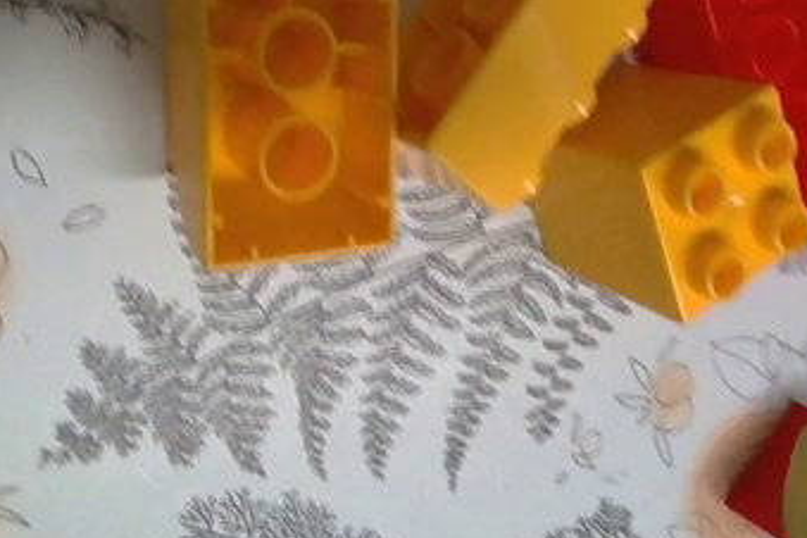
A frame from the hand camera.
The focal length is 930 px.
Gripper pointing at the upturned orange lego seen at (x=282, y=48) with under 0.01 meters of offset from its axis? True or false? False.
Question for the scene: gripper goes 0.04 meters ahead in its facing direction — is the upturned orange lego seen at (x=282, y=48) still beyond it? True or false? True.
